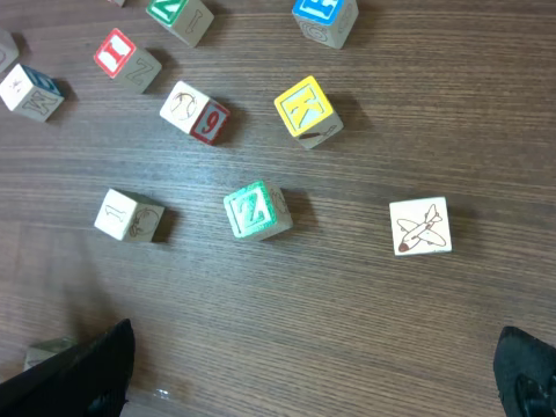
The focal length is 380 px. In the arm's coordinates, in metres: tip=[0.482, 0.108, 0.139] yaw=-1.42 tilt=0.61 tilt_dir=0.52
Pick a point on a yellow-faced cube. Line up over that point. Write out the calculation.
Yellow-faced cube: at (307, 111)
Going straight down, the gripper lands at: (374, 292)
Error right in the picture ≈ -0.035 m
Error up in the picture ≈ 0.109 m
Picture right, in the arm's axes = (cos(yaw), sin(yaw)) = (cos(-1.42), sin(-1.42)) = (0.150, -0.989)
Picture up, in the arm's axes = (-sin(yaw), cos(yaw)) = (0.989, 0.150)
Move = error right · picture right + error up · picture up = -0.035 · (0.150, -0.989) + 0.109 · (0.989, 0.150) = (0.103, 0.051) m
New position = tip + move = (0.482, 0.108) + (0.103, 0.051) = (0.585, 0.159) m
Distance to move = √(0.103² + 0.051²) = 0.115 m
Lined up already (within 0.02 m)? 0.115 ≥ 0.02, so no
